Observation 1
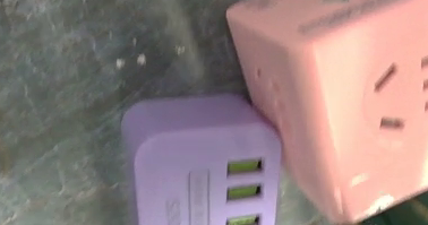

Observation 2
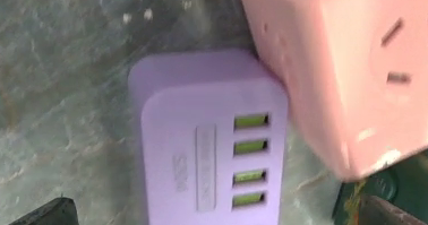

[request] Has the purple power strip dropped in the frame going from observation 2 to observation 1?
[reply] Yes.
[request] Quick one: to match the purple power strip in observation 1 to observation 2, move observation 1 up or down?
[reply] Up.
